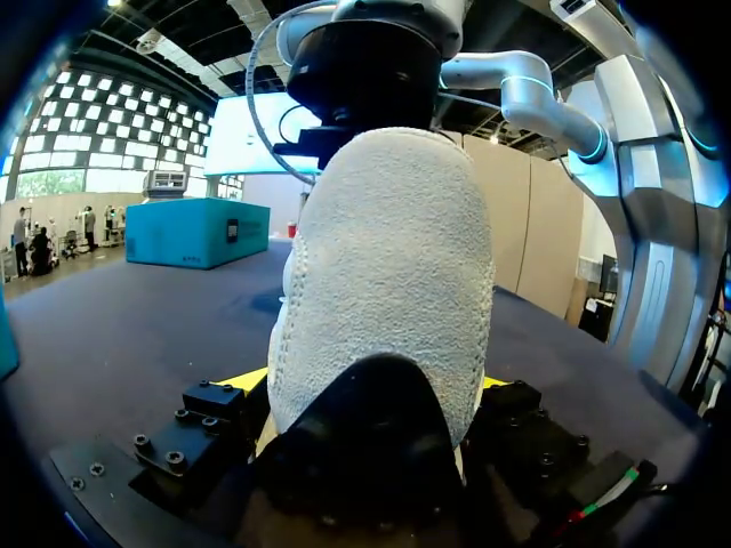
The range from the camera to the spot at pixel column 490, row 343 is 220 mm.
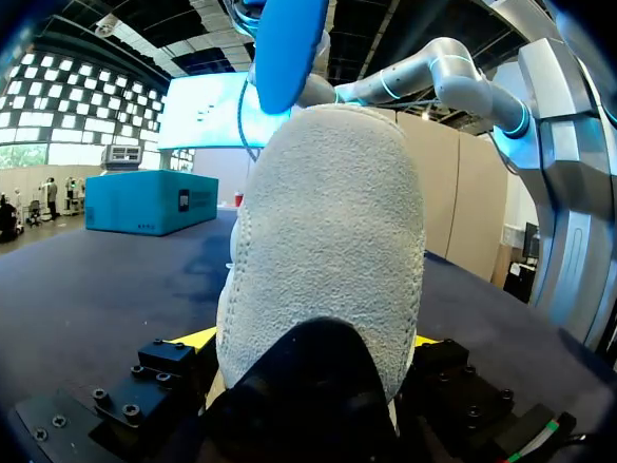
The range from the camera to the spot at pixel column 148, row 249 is 305 mm.
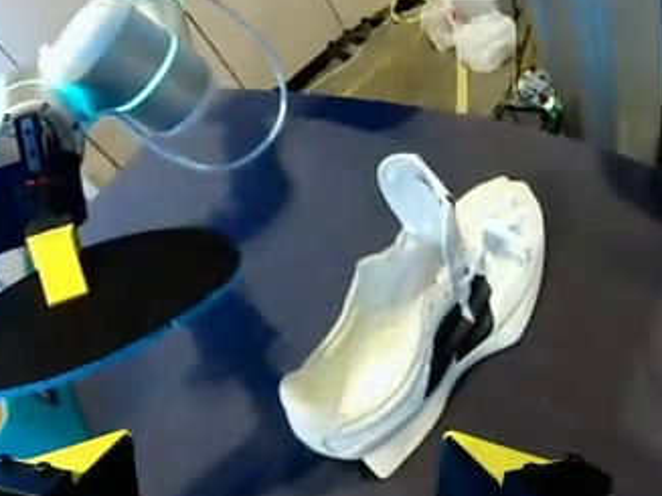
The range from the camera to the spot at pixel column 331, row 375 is 304 mm.
